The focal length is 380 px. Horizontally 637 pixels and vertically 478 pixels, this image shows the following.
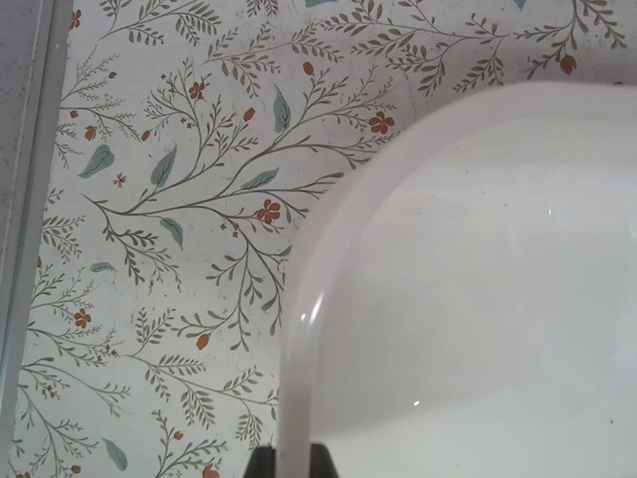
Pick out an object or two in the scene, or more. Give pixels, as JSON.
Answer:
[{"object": "storage box", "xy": [294, 325]}]

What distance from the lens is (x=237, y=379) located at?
0.825 feet

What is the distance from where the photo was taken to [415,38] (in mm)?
254

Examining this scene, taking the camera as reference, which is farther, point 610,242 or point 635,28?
point 635,28

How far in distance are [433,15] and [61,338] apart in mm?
345

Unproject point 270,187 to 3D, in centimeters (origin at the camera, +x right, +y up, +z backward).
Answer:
(-3.5, 3.3, -26.4)

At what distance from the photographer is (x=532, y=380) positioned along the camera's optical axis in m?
0.156

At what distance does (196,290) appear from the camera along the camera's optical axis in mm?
267

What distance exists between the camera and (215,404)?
0.828ft

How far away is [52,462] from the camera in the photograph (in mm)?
273

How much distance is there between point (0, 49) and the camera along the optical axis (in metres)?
0.337

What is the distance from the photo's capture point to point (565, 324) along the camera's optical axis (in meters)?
0.154

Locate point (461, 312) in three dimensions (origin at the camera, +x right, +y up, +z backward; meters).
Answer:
(0.055, -0.027, -0.149)

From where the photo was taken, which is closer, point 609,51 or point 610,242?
point 610,242

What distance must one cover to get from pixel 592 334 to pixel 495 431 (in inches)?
2.09

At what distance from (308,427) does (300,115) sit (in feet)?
0.741

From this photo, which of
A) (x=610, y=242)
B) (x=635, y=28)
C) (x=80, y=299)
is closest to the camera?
(x=610, y=242)

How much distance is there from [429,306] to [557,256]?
5.3cm
